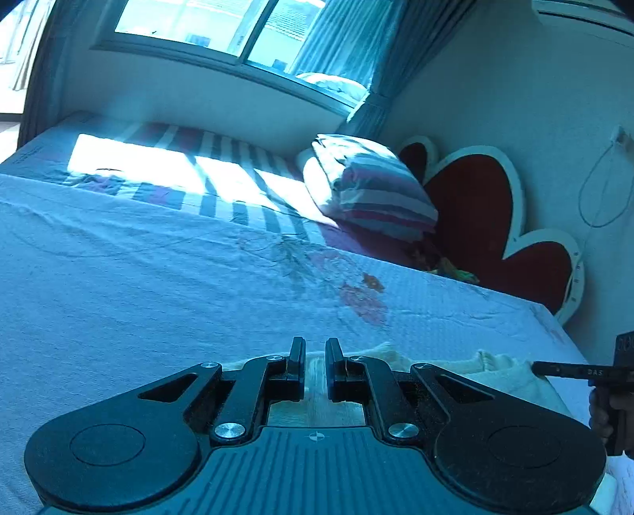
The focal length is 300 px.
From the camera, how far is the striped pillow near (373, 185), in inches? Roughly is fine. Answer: approximately 45 in
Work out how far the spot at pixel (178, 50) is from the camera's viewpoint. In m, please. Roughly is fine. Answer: approximately 1.11 m
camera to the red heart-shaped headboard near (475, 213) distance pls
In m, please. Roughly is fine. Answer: approximately 1.27 m
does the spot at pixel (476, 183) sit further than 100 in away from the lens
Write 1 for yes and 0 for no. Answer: 0
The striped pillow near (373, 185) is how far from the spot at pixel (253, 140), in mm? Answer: approximately 858 mm
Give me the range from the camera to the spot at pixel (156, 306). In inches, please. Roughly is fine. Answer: approximately 7 in
